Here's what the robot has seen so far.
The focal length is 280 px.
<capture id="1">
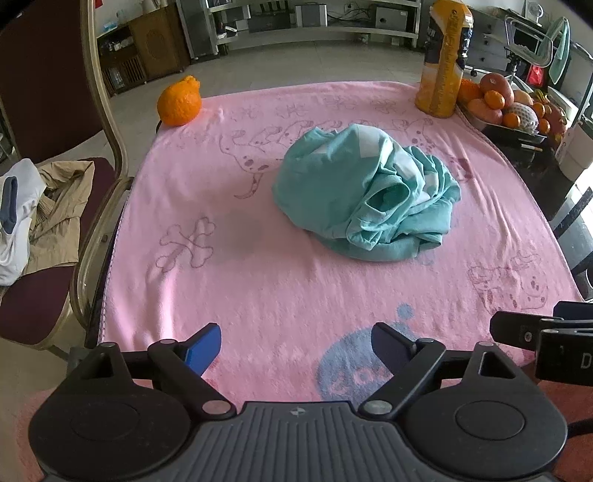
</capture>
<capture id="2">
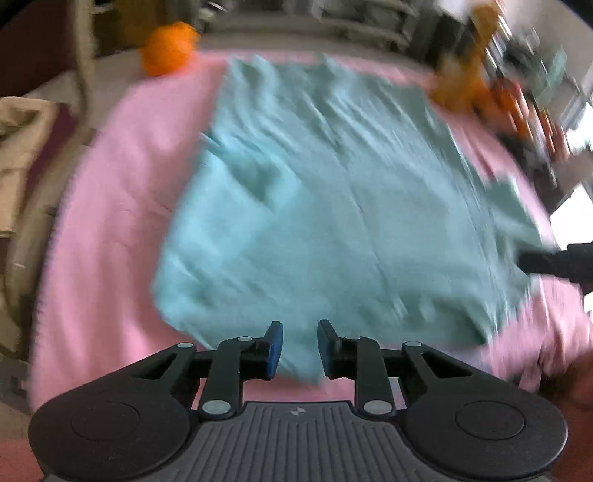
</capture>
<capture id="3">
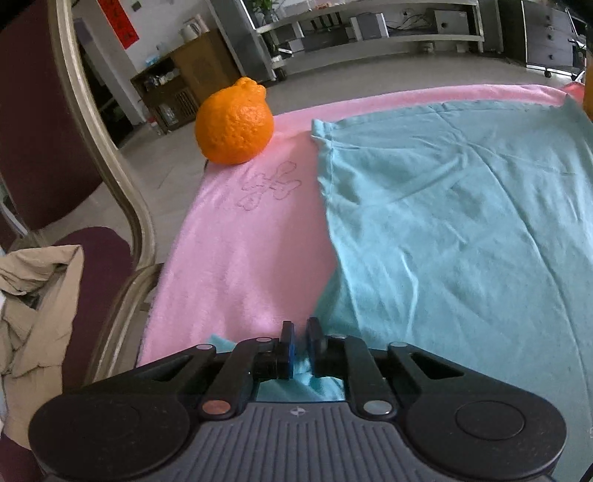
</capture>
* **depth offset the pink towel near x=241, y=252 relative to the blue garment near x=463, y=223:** 0.05 m
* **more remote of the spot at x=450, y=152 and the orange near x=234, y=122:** The orange near x=234, y=122
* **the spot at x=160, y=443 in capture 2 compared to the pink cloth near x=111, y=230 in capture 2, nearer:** The spot at x=160, y=443 in capture 2
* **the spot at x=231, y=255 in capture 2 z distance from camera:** 0.21 m
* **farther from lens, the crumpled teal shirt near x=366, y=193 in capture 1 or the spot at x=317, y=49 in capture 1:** The spot at x=317, y=49 in capture 1
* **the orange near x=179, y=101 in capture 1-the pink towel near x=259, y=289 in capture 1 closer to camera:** The pink towel
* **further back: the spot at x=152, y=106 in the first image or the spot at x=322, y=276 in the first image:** The spot at x=152, y=106 in the first image
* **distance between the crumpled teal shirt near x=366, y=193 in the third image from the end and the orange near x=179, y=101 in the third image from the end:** 0.43 m
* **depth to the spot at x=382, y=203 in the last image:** 0.21 m
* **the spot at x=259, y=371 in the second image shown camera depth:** 0.09 m
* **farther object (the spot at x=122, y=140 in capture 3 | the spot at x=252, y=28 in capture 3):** The spot at x=122, y=140 in capture 3
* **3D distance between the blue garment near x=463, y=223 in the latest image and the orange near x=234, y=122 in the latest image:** 0.25 m
